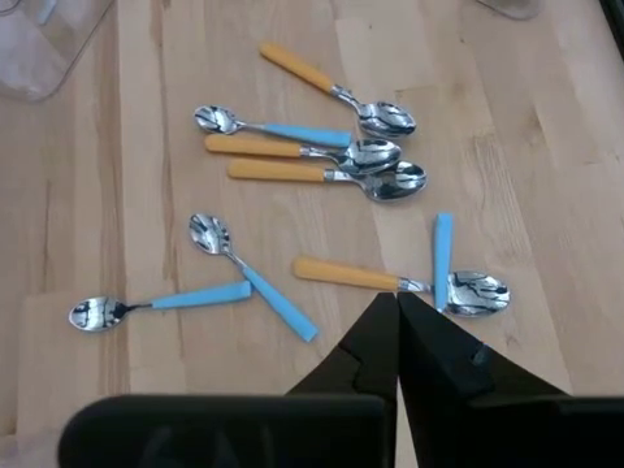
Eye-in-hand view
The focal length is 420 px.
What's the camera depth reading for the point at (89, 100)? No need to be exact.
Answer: around 456 mm
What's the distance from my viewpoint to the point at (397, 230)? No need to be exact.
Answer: around 391 mm
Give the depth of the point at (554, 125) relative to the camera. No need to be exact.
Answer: around 408 mm
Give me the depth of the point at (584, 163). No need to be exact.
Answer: around 395 mm
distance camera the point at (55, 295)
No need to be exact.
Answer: around 400 mm
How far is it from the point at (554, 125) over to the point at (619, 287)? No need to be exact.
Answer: around 173 mm
